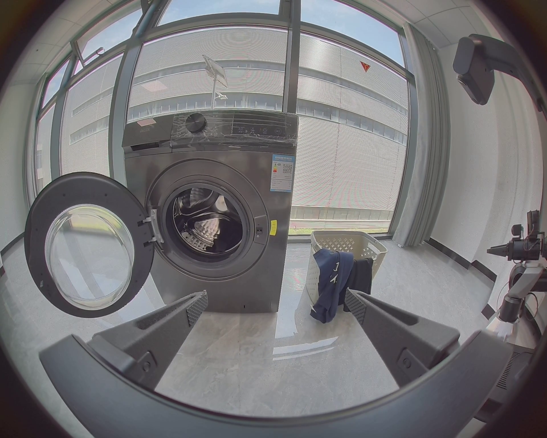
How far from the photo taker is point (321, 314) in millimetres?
569

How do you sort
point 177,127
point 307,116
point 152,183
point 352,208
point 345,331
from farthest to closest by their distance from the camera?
point 352,208 > point 307,116 > point 345,331 > point 152,183 > point 177,127

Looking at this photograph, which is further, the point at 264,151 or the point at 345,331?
the point at 345,331

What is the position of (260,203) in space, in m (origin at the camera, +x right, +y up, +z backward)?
(-0.040, 0.048, -0.465)

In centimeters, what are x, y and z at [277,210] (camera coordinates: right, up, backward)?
(1.2, 2.8, -47.4)

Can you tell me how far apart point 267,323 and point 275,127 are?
79.4 cm

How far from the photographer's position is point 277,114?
37.0cm

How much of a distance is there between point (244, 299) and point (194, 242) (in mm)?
329

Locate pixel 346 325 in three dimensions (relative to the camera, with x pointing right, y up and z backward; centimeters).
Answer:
(36.7, -53.2, -58.8)

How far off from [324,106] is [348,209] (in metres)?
1.00

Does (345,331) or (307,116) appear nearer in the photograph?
(345,331)

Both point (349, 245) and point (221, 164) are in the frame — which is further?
point (349, 245)

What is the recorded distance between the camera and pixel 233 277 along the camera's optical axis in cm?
55.3

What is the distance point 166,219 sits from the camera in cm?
45.5

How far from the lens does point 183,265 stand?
1.711 feet

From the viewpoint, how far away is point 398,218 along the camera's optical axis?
1.47m

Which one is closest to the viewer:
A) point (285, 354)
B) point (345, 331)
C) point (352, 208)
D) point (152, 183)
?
point (152, 183)

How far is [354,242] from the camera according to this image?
84.8 centimetres

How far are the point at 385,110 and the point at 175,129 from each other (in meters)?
1.81

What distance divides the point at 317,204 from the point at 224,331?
1.20 meters

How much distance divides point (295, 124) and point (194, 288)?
2.379 ft

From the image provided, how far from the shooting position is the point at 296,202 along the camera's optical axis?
4.290 feet

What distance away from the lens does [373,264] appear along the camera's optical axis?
626 millimetres
